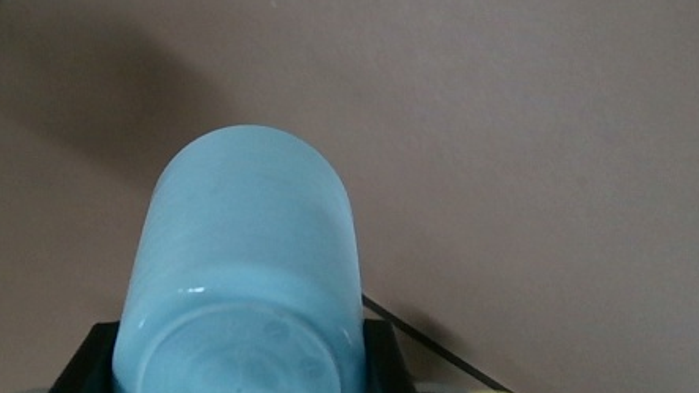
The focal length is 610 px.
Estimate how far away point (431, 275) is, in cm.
39.8
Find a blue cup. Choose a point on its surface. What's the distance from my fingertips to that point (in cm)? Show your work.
Where the fingertips would meet: pixel (244, 348), depth ≈ 16.4 cm
Blue cup: pixel (240, 355), depth ≈ 12.8 cm
Ahead = object depth − fingertip depth = 12.8 − 16.4 = -3.6 cm
Right of the fingertips ≈ 0.2 cm
Down from the fingertips ≈ -1.2 cm
Distance = √(ahead² + right² + down²) = √((-3.6)² + 0.2² + (-1.2)²) = 3.8 cm
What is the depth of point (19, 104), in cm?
35.9
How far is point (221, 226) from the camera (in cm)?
14.4
